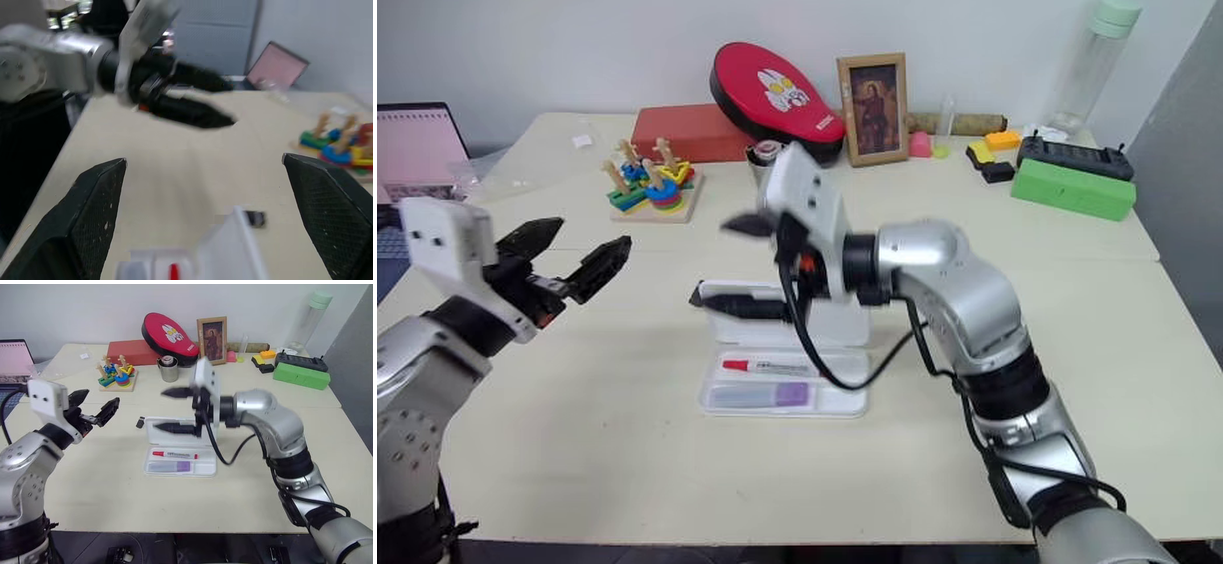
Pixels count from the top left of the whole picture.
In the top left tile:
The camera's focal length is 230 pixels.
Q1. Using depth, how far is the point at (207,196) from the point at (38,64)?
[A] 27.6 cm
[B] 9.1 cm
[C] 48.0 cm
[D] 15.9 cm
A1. [A] 27.6 cm

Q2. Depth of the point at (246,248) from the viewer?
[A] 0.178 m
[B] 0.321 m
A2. [A] 0.178 m

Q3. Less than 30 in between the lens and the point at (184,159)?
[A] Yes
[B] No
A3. [A] Yes

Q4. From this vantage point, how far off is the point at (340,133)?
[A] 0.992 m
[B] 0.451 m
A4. [B] 0.451 m

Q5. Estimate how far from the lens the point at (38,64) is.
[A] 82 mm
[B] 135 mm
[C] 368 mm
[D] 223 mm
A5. [D] 223 mm

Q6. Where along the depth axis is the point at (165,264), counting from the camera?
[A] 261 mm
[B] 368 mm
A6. [A] 261 mm

